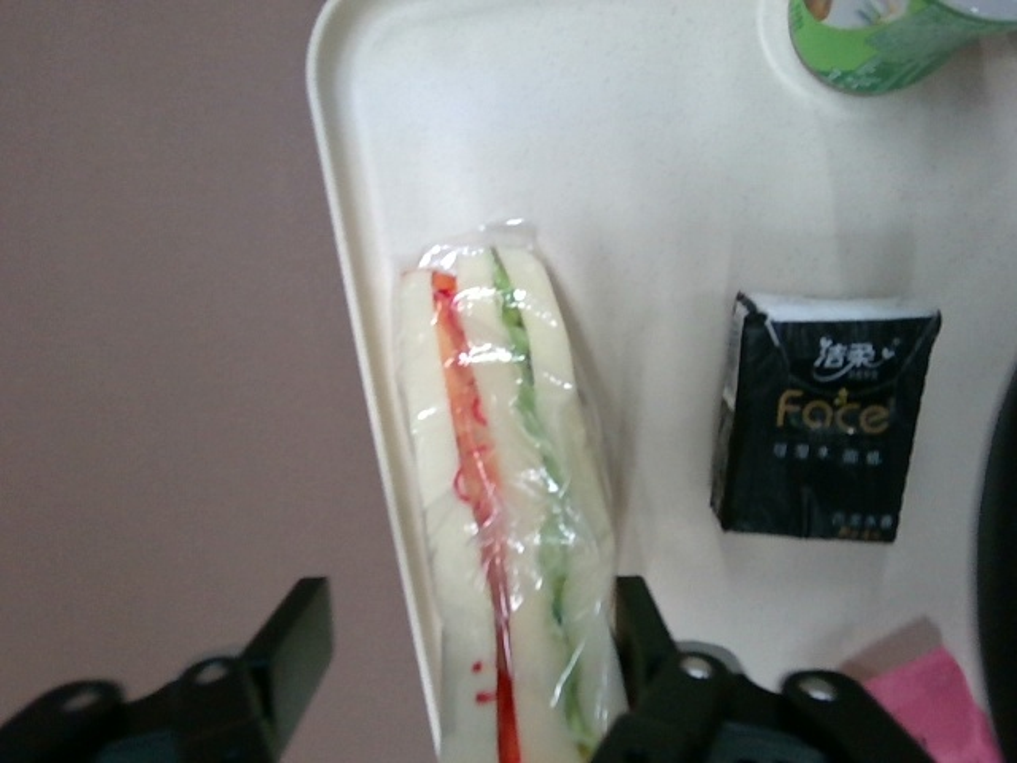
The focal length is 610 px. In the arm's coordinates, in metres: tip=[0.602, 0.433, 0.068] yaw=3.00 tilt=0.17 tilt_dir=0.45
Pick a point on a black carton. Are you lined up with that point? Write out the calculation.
Black carton: at (822, 417)
Going straight down, the gripper lands at: (477, 592)
Offset right in the image ~ 0.094 m
Offset up in the image ~ 0.037 m
Image right, in the arm's axes = (cos(yaw), sin(yaw)) = (cos(3.00), sin(3.00)) = (-0.990, 0.141)
Image up, in the arm's axes = (-sin(yaw), cos(yaw)) = (-0.141, -0.990)
Move = offset right * image right + offset up * image up = 0.094 * (-0.990, 0.141) + 0.037 * (-0.141, -0.990) = (-0.098, -0.023) m
Target = tip + move = (0.602, 0.433) + (-0.098, -0.023) = (0.504, 0.410) m
Distance to move = sqrt((-0.098)**2 + (-0.023)**2) = 0.101 m
Lined up (within 0.02 m)? 0.101 >= 0.02, so no
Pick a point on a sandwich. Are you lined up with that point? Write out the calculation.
Sandwich: at (504, 509)
Going straight down, the gripper lands at: (477, 592)
Offset right in the image ~ 0.009 m
Offset up in the image ~ 0.024 m
Image right, in the arm's axes = (cos(yaw), sin(yaw)) = (cos(3.00), sin(3.00)) = (-0.990, 0.141)
Image up, in the arm's axes = (-sin(yaw), cos(yaw)) = (-0.141, -0.990)
Move = offset right * image right + offset up * image up = 0.009 * (-0.990, 0.141) + 0.024 * (-0.141, -0.990) = (-0.012, -0.022) m
Target = tip + move = (0.602, 0.433) + (-0.012, -0.022) = (0.590, 0.411) m
Distance to move = sqrt((-0.012)**2 + (-0.022)**2) = 0.025 m
Lined up (within 0.02 m)? 0.025 >= 0.02, so no
